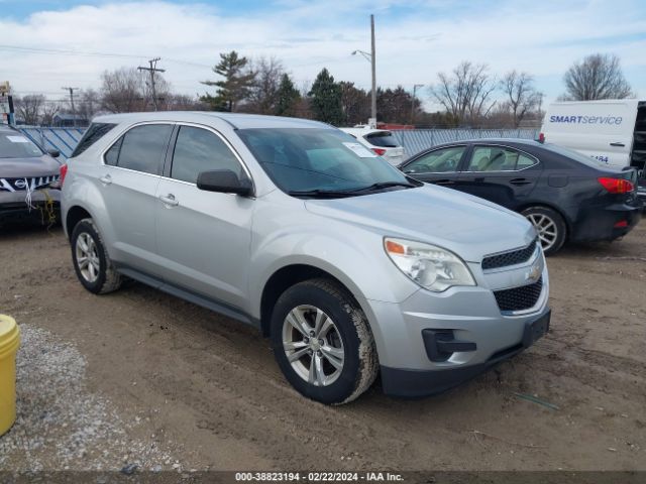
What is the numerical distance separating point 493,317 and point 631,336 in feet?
7.45

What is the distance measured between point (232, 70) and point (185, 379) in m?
55.7

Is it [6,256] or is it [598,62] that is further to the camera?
[598,62]

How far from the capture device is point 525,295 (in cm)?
324

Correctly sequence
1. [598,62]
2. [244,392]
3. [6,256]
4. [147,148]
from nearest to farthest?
[244,392] < [147,148] < [6,256] < [598,62]

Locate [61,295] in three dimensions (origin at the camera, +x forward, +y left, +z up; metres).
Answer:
(5.45, 2.63, -0.54)

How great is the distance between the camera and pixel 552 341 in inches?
173

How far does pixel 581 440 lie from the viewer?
10.1 ft

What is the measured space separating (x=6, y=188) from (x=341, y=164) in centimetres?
567

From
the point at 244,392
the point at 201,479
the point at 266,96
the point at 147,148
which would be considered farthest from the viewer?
the point at 266,96

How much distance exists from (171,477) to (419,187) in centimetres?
269

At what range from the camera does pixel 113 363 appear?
396 centimetres

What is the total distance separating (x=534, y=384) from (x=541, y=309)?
0.66 m

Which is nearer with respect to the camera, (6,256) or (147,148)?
(147,148)

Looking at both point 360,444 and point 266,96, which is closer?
point 360,444

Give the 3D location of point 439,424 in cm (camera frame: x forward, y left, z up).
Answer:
(326, -70, -109)

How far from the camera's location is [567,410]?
3381 mm

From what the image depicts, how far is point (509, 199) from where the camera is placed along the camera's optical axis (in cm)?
722

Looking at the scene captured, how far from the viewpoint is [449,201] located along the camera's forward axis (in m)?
3.83

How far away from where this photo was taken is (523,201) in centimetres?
709

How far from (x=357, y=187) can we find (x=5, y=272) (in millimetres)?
4637

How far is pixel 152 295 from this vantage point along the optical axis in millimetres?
5418

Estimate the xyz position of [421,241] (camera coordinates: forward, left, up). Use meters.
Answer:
(2.98, -0.54, 0.00)
